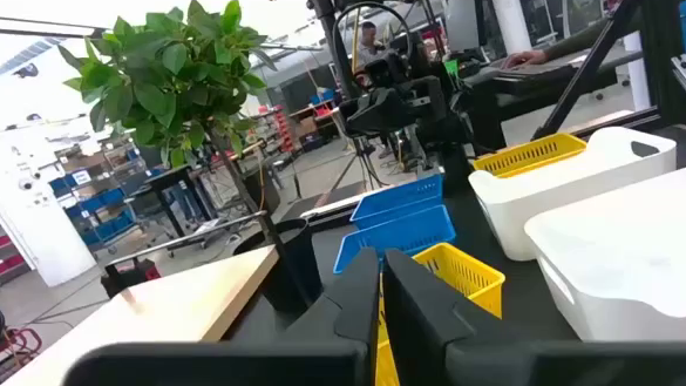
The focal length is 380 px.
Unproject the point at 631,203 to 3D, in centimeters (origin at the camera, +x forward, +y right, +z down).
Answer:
(39.4, 30.5, 1.1)

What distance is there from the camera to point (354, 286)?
7.7 centimetres

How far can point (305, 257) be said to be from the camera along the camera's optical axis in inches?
22.43

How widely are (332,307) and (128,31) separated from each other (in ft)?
1.369

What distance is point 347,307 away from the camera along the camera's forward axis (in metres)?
0.068

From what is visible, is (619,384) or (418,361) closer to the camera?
(619,384)

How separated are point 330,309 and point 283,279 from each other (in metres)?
0.508

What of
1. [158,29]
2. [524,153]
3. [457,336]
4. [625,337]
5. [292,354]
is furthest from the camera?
[524,153]

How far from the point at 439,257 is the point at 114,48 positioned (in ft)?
1.375

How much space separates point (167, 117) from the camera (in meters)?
0.407

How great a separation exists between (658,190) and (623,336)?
0.210 meters

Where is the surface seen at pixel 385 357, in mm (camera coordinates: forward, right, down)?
(332, 37, 145)

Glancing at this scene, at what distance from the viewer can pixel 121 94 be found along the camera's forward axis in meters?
0.399

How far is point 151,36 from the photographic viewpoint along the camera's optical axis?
384 mm

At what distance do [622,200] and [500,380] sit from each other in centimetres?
45.5

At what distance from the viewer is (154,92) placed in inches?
15.89

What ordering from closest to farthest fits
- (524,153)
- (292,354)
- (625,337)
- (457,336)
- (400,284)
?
(292,354), (457,336), (400,284), (625,337), (524,153)

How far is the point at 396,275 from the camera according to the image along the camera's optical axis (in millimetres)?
85

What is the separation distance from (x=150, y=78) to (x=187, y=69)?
38 mm

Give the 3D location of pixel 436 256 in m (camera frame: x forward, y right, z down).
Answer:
(0.452, 0.112, 0.076)

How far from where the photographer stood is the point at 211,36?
399mm

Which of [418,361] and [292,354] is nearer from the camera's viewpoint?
[292,354]
